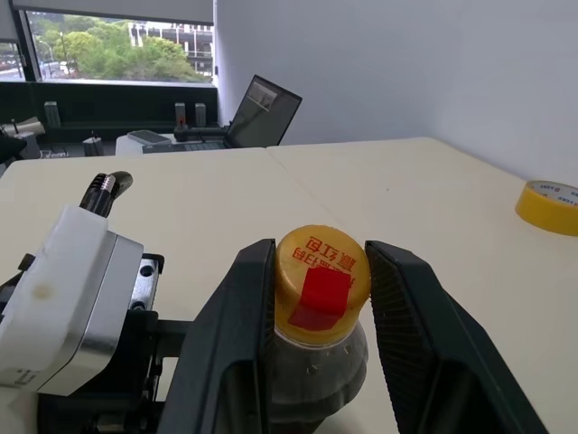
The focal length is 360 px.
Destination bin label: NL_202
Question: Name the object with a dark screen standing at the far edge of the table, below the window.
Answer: An open laptop

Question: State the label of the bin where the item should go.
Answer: NL_202

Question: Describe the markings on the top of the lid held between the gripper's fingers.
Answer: It has red printed characters and a solid red patch.

Question: Range to the orange cap at (323, 275)?
Answer: around 87 mm

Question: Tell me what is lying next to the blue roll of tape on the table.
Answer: The roll of tape on the table is yellow, not blue, and nothing is lying right next to it.

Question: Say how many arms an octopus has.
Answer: An octopus has eight arms.

